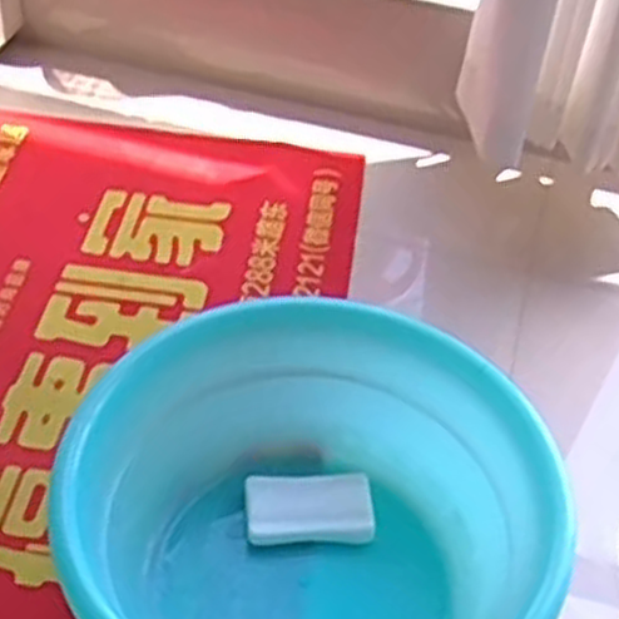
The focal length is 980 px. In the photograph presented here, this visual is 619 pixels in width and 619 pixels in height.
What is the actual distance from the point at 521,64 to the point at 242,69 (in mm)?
491

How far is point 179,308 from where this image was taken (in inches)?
42.38

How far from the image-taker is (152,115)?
53.62 inches

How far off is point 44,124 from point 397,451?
712mm

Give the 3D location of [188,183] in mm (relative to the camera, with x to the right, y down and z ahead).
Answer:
(-151, -157, 1242)

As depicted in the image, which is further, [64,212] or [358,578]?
[64,212]

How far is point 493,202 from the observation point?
1.338 metres

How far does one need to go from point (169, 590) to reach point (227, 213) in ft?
1.724

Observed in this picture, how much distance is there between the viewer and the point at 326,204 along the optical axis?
4.000 ft

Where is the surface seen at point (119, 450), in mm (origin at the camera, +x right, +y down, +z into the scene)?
(-147, 110, 762)

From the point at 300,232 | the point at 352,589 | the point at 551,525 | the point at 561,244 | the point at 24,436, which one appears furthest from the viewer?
the point at 561,244

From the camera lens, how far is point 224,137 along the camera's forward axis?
1.336 metres

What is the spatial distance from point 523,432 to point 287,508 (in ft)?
0.708

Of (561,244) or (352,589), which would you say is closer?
(352,589)

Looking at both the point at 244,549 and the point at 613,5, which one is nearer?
the point at 244,549

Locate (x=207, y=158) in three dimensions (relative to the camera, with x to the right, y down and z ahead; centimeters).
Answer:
(-13.2, -19.5, 128.6)

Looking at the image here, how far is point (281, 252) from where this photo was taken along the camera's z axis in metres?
1.158

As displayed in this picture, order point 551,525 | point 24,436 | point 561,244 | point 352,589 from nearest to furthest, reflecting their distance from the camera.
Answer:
point 551,525
point 352,589
point 24,436
point 561,244

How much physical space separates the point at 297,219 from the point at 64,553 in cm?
62.0

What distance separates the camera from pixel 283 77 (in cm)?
146.9

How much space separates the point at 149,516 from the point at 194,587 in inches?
2.73

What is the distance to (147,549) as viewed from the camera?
31.28 inches

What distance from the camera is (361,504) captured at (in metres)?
0.872
